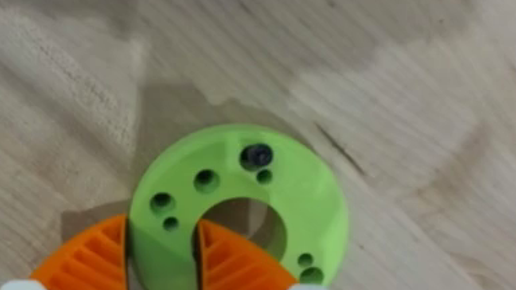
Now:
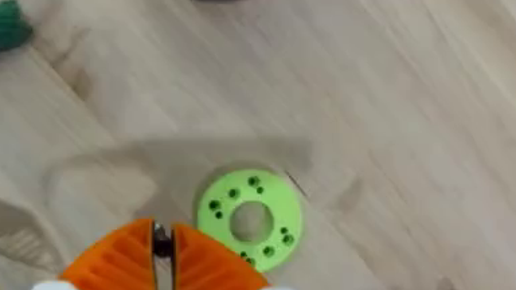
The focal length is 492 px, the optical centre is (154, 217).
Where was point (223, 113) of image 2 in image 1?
[174, 14]
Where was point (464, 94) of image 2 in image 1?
out of view
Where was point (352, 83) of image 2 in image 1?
out of view
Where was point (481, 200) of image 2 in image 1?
out of view
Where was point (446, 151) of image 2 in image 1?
out of view
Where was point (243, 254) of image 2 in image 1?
out of view
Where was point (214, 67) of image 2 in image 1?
out of view
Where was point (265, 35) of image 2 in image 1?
out of view
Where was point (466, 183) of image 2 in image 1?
out of view
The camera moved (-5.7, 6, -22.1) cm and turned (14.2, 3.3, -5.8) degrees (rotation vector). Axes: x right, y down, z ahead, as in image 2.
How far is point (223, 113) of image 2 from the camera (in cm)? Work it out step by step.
Same point in image 1: (174, 14)
Lens distortion: small
With the camera's turn undone = (174, 14) rotated by (-14.2, -3.3, 5.8) degrees = (158, 147)
Shift in x = 158 - 223 = -65 px
Pixels from centre = 158 - 154 = 4 px
Depth = (focal length · move right - pixels from centre · move ahead) / shift = (492 · (-5.7) - 4 · (-22.1)) / (-65) = (-2804.4 - (-88.4)) / (-65) = -2716 / (-65) = 41.8 cm
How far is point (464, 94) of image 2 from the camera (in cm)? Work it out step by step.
Same point in image 1: out of view, so can't triangulate
Depth by eye ≈ 42.2 cm
